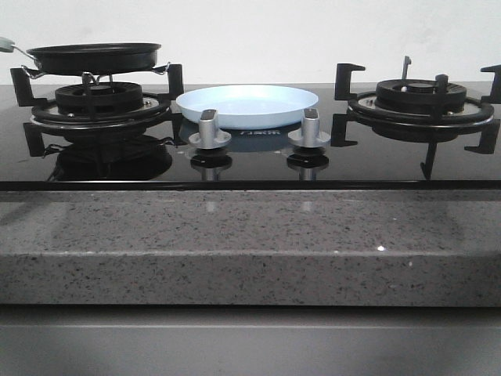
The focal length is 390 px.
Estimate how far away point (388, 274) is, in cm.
23.7
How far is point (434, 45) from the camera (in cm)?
75.4
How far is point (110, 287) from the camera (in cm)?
24.4
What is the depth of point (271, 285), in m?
0.24
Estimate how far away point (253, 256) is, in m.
0.23
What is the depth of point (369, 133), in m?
0.82
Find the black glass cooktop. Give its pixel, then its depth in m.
(254, 160), 0.852 m
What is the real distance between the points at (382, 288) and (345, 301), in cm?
2.4
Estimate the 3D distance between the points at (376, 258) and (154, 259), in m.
0.14
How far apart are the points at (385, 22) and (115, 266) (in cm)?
71.2
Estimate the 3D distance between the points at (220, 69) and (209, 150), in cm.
46.5
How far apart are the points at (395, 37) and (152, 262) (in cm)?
70.7
